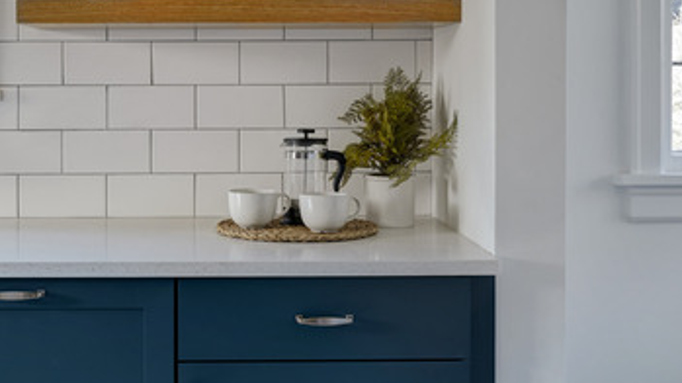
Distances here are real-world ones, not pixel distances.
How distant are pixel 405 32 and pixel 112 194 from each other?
2.83 feet

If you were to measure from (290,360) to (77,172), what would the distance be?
93cm

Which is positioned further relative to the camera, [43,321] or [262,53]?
[262,53]

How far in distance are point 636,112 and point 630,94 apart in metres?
0.05

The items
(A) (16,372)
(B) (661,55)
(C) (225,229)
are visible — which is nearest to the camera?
(A) (16,372)

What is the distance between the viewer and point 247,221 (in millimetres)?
2552

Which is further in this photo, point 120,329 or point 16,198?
point 16,198

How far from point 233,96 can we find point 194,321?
2.82ft

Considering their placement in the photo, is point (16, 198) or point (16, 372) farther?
point (16, 198)

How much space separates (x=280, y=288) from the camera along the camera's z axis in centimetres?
221

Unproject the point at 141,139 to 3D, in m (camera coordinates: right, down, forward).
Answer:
(-0.51, -0.13, 2.87)

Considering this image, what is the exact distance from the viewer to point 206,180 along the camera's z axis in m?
2.89

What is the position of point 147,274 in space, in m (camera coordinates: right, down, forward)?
(-0.38, 0.16, 2.17)

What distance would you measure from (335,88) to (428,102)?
25cm

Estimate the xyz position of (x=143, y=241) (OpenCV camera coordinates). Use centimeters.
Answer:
(-43, 11, 245)

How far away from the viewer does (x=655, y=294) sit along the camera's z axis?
3.18m

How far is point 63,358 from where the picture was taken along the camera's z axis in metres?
2.18

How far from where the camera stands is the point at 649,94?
10.2 ft

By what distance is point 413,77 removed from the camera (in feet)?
9.66

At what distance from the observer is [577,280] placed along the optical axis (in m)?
3.15

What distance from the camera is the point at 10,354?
2168 mm

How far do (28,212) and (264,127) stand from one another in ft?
2.12

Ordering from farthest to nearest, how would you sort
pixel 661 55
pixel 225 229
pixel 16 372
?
pixel 661 55 > pixel 225 229 > pixel 16 372
